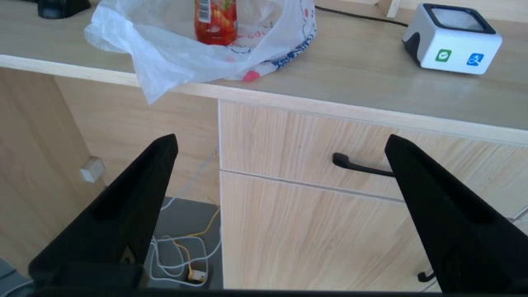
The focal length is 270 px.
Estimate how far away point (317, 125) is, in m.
0.334
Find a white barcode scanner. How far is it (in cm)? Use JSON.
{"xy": [451, 40], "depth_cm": 37.9}
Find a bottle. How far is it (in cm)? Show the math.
Location: (215, 11)
Edge pixels: (195, 22), (237, 22)
Size in pixels = 237 - 195 = 42 px
True size ~ 6.0 cm
Distance = focal length * true size / size in pixels = 270 * 6.0 / 42 = 38.6 cm
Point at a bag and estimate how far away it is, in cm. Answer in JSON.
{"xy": [143, 28], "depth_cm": 25.8}
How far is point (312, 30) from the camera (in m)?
0.388
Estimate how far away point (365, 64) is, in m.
0.398
